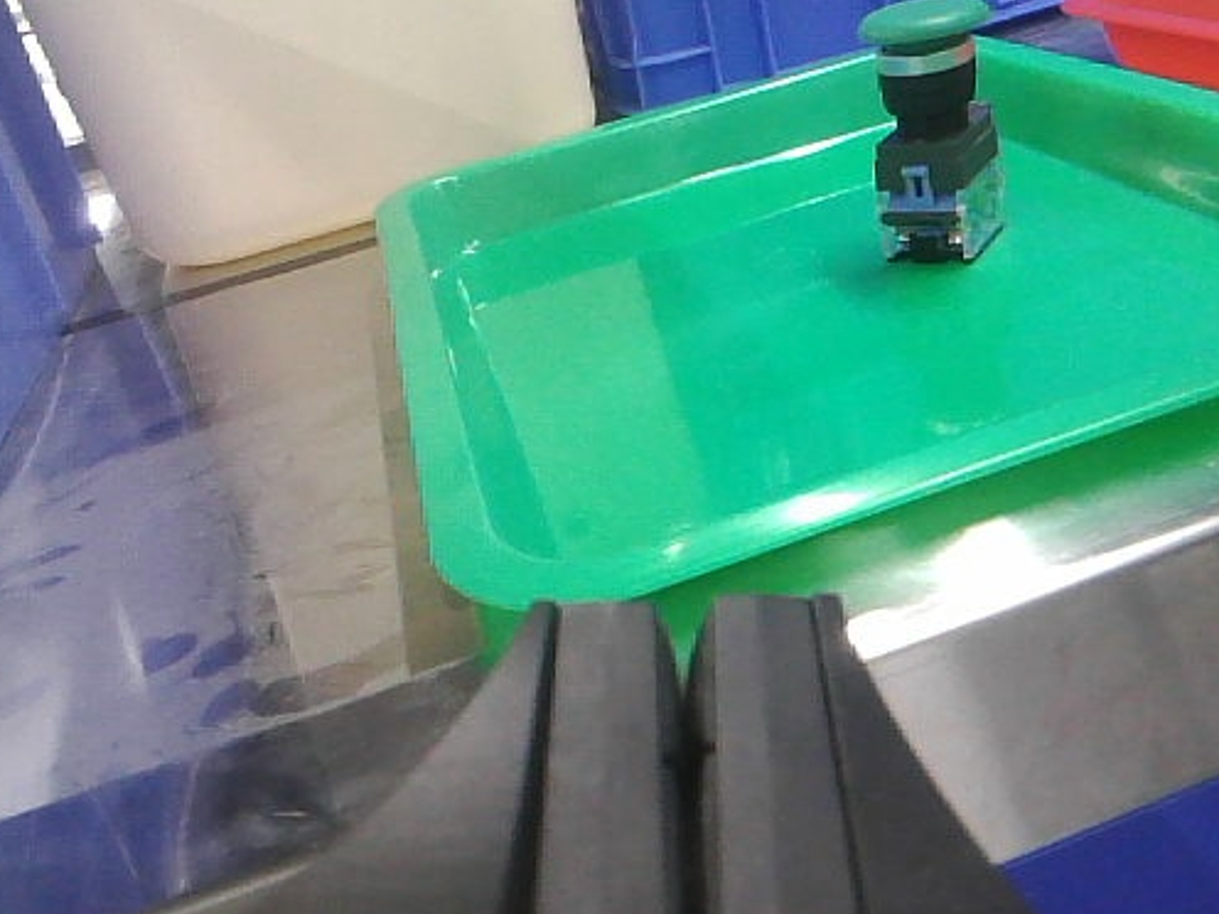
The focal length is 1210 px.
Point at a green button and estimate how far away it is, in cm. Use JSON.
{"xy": [920, 20], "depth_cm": 35.0}
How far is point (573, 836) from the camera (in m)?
0.082
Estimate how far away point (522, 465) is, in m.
0.322
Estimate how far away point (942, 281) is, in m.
0.371
